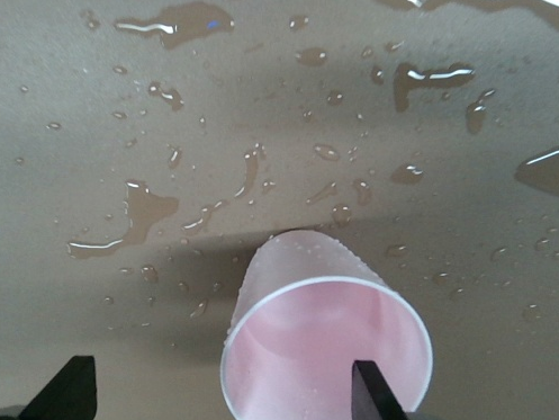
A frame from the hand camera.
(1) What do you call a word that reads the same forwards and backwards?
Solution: A palindrome
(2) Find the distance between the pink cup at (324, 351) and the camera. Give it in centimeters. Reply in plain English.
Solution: It's about 21.7 centimeters away.
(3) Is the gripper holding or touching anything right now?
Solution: One of its dark fingers reaches over the opening of a pink cup, but it doesn't appear to have a grip on it.
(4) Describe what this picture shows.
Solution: A pink cup with a white rim lies on its side on a wet, greyish metallic-looking surface dotted with water drops, with two dark gripper fingers at the bottom edge.
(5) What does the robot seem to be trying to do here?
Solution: It seems to be reaching to pick up the cup lying on the wet surface.
